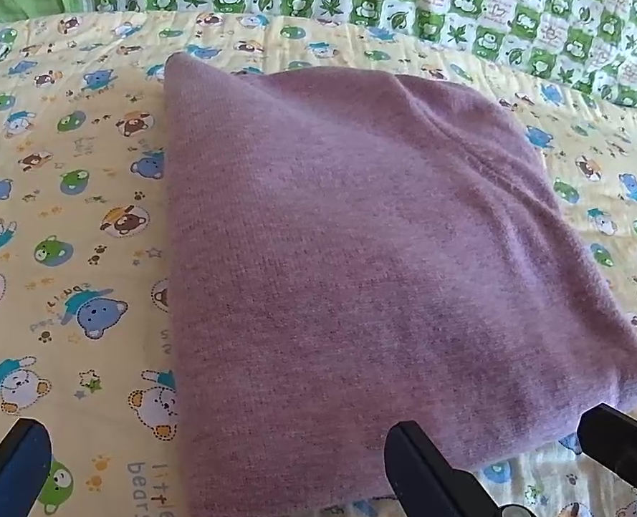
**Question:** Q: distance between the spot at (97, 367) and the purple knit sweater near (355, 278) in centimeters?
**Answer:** 13.1 cm

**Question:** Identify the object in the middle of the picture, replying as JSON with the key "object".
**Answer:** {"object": "folded purple knit fabric item"}

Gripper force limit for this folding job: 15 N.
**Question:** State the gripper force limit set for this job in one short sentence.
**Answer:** The gripper force limit is 15 N.

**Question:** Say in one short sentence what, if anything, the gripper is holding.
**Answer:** The gripper doesn't appear to be holding anything.

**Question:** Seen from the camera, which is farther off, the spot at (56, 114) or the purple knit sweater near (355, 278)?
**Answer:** The spot at (56, 114)

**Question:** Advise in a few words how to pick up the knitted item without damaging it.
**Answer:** Pinch gently, avoid snagging or stretching.

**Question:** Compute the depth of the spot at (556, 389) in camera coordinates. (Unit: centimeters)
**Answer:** 17.4 cm

